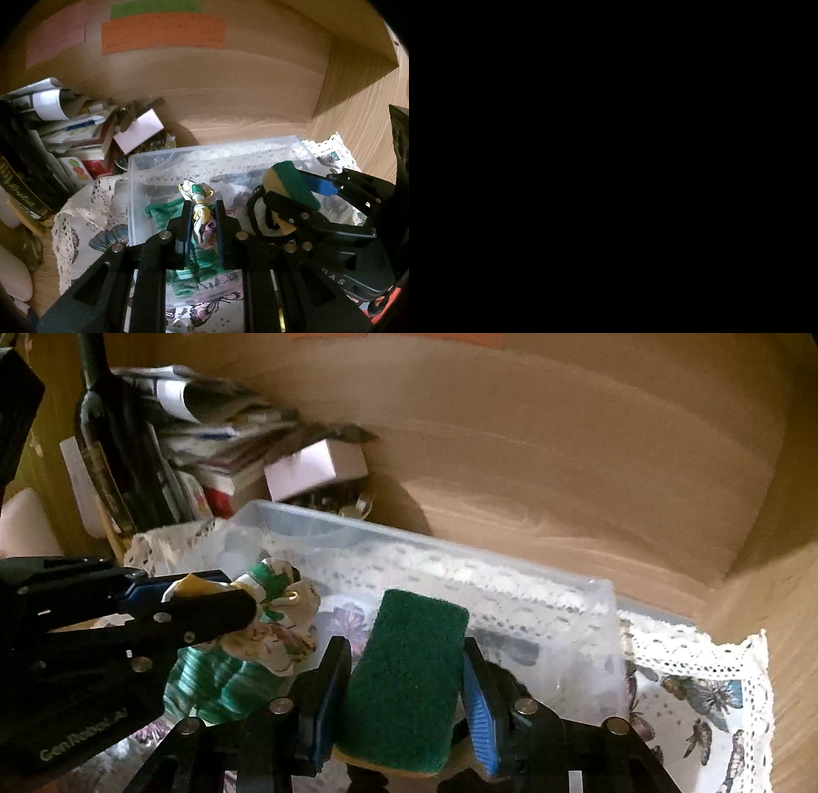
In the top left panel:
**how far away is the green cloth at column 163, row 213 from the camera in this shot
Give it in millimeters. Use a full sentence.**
The green cloth at column 163, row 213 is at a depth of 171 mm.

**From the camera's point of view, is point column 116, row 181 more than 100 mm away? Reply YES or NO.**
YES.

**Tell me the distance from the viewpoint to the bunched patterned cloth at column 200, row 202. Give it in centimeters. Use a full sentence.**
Looking through the camera, the bunched patterned cloth at column 200, row 202 is about 12.4 cm away.

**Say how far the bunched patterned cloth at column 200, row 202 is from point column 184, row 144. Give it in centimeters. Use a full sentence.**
The Euclidean distance from the bunched patterned cloth at column 200, row 202 to point column 184, row 144 measures 22.8 cm.

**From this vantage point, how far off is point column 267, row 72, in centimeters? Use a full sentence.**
The distance from the camera to point column 267, row 72 is 26.9 cm.

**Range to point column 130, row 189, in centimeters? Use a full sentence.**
From where the picture was taken, point column 130, row 189 is about 14.1 cm away.

